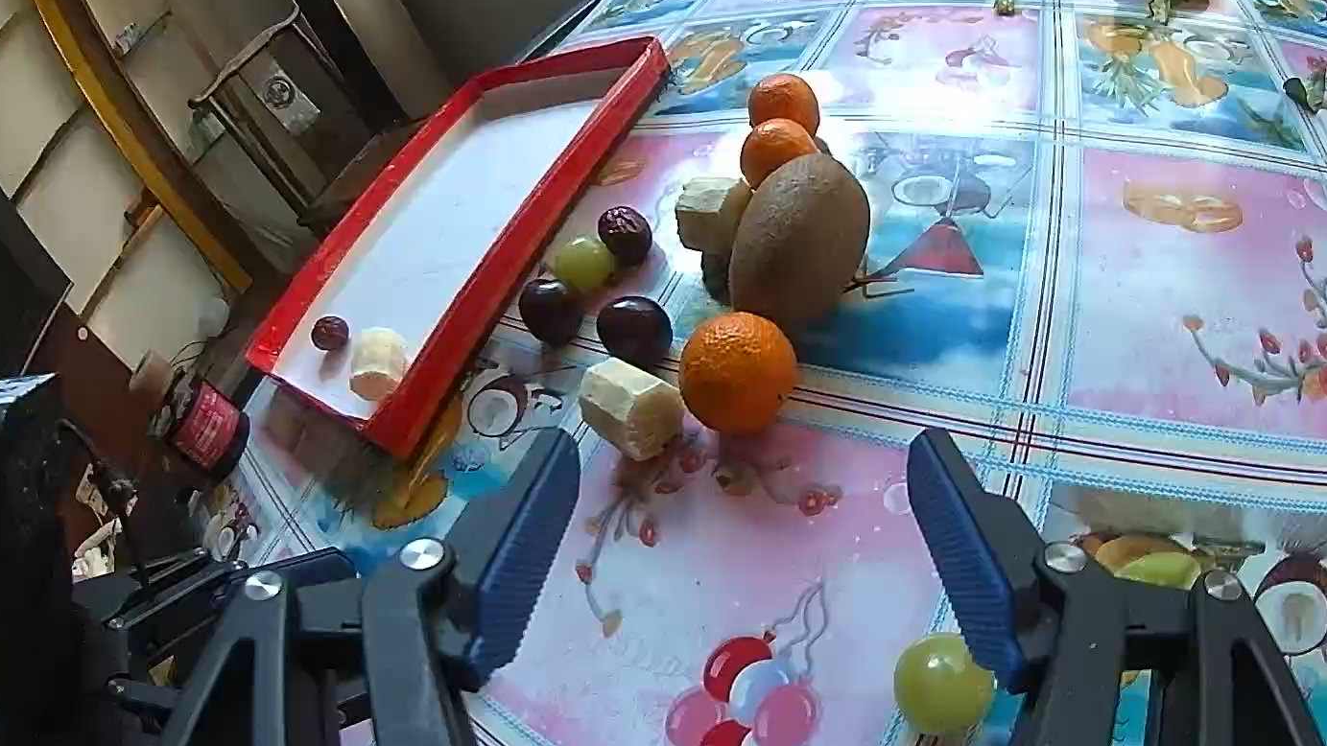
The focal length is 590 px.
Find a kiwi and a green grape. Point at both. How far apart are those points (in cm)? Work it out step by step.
Kiwi: at (801, 240), depth ≈ 17.7 cm
Green grape: at (945, 694), depth ≈ 9.8 cm
Gap across the image ≈ 10.4 cm
Depth gap = 17.7 - 9.8 = 7.9 cm
Straight-line distance = sqrt(gap across the image^2 + depth gap^2) = sqrt(10.4^2 + 7.9^2) = 13.1 cm
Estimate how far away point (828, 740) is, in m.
0.111
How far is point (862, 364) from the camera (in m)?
0.184
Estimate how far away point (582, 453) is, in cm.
19.3
